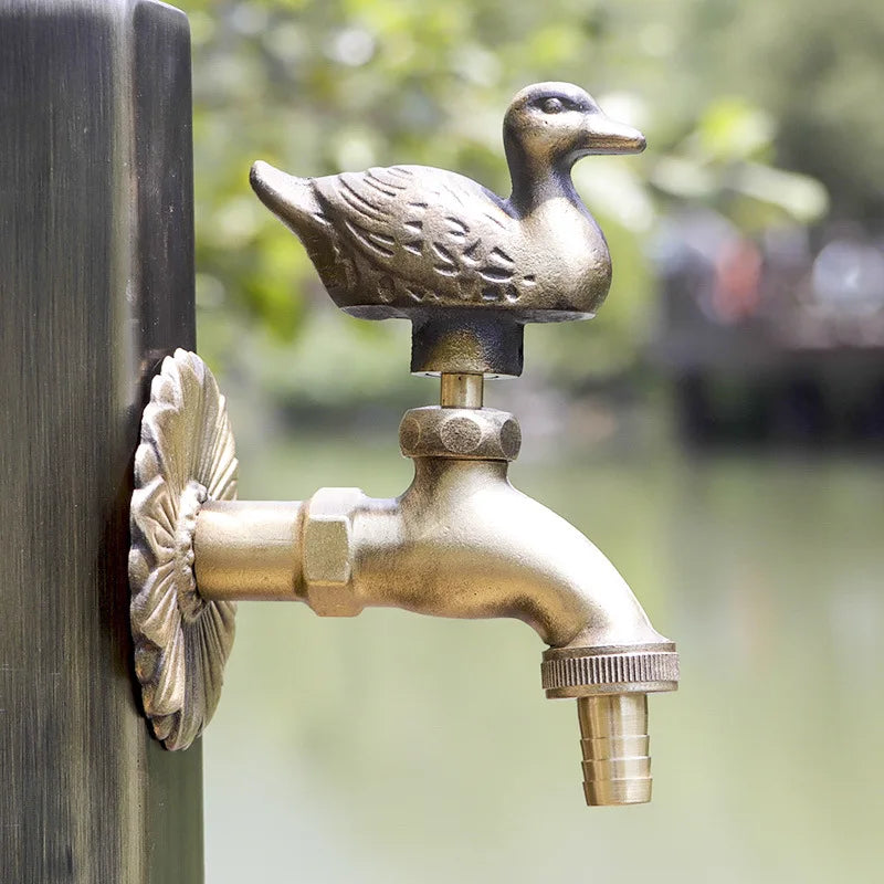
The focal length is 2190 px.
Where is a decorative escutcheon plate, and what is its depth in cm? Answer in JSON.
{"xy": [166, 548], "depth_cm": 48.2}
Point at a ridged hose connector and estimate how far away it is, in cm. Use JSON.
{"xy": [614, 748], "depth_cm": 48.8}
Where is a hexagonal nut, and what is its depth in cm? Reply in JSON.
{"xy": [330, 551], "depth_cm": 50.1}
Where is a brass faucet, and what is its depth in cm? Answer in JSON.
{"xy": [445, 442], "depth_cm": 50.7}
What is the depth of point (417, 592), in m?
0.506
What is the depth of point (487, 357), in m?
0.505
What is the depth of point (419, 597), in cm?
50.6
